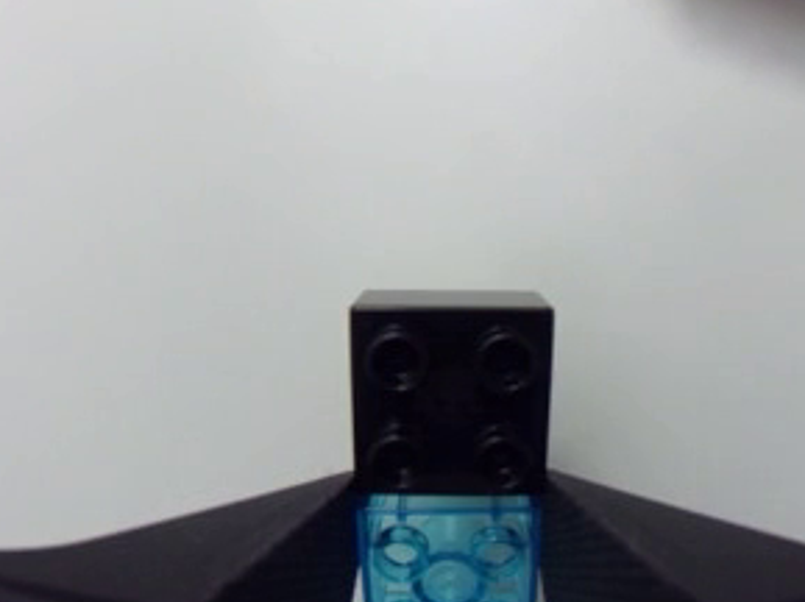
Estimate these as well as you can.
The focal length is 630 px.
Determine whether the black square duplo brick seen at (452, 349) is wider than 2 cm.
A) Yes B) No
A)
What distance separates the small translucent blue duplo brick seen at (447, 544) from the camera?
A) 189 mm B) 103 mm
B)
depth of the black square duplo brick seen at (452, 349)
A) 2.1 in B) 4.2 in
B)
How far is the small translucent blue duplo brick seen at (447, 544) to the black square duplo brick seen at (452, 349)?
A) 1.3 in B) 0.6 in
A)
